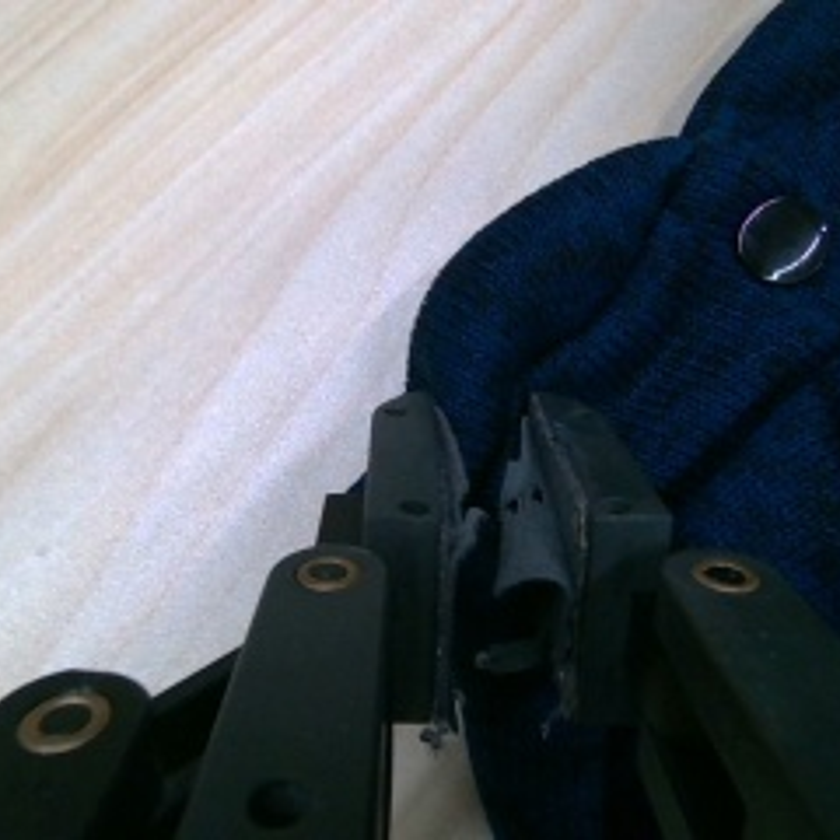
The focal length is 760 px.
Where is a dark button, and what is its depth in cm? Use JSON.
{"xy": [778, 239], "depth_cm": 9.1}
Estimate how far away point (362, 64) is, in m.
0.15
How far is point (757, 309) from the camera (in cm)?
9.0
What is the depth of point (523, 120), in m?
0.14
